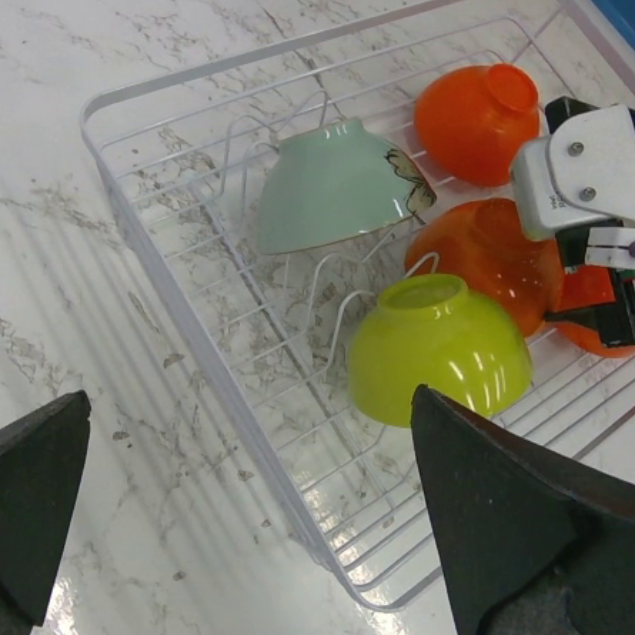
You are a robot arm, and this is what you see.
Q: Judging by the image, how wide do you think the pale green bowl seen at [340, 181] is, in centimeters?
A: 9.2
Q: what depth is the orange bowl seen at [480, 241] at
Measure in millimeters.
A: 378
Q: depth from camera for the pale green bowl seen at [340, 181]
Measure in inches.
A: 12.7
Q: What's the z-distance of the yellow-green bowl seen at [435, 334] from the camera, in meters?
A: 0.309
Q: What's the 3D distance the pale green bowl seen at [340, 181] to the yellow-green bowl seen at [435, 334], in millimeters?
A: 102
